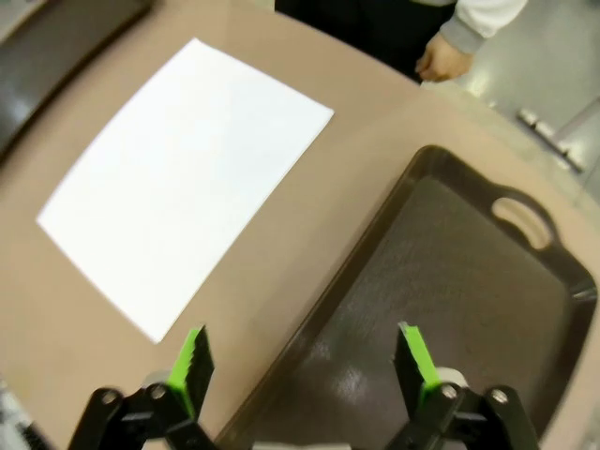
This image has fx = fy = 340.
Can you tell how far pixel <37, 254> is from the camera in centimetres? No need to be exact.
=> 30
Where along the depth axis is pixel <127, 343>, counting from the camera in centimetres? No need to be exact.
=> 28
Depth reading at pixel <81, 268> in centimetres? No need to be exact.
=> 30
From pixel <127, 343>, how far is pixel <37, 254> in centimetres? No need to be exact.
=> 16
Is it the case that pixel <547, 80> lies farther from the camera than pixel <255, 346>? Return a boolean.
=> true
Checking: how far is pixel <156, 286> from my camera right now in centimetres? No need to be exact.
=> 30
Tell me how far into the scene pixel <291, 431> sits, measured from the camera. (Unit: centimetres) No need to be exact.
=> 26
